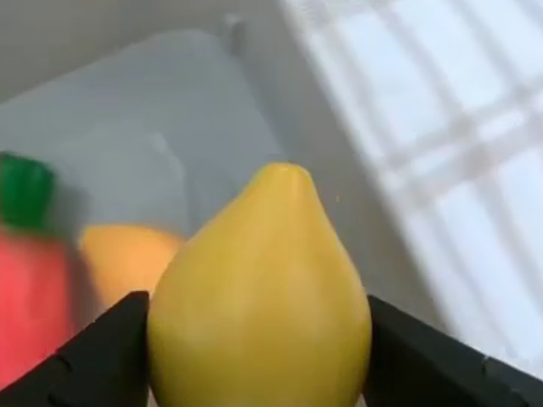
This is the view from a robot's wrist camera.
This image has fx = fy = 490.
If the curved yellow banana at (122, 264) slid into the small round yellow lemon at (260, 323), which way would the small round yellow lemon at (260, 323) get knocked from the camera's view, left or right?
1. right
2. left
1

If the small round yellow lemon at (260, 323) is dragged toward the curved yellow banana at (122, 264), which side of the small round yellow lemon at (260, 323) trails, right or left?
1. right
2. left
1

